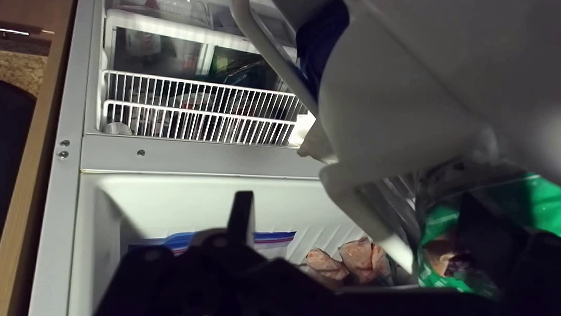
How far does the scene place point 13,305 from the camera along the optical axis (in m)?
0.32

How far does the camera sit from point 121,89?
3.291ft

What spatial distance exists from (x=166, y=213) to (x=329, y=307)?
1.545ft

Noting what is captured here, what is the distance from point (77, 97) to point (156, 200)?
0.19 meters

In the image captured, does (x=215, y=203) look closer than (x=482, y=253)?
No

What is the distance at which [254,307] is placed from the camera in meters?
0.09

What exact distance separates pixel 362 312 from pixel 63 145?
47.8cm

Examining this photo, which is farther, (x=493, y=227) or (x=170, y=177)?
(x=170, y=177)

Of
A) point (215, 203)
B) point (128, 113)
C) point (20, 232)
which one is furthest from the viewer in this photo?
point (128, 113)

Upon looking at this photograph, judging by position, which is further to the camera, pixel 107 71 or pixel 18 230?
pixel 107 71

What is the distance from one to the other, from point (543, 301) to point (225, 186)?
1.504 ft

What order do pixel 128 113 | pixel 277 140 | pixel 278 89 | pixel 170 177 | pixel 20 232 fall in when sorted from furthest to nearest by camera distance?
pixel 278 89, pixel 277 140, pixel 128 113, pixel 170 177, pixel 20 232

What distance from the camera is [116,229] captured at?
47.7 cm

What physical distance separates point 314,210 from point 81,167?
1.132 ft

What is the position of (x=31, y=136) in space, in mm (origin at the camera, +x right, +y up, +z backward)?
(-308, 26, -479)

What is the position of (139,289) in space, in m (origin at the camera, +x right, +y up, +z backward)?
(-0.035, -0.032, -0.093)

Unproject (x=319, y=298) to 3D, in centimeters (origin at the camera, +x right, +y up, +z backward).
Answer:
(0.9, -3.1, -8.4)

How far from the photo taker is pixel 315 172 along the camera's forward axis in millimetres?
596

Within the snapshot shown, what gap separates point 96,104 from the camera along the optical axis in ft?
1.81

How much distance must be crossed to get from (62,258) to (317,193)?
35.7cm

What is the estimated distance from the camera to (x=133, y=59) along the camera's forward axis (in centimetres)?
133.5

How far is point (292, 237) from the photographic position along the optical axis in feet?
2.16

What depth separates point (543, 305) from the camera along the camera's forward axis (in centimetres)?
8.0
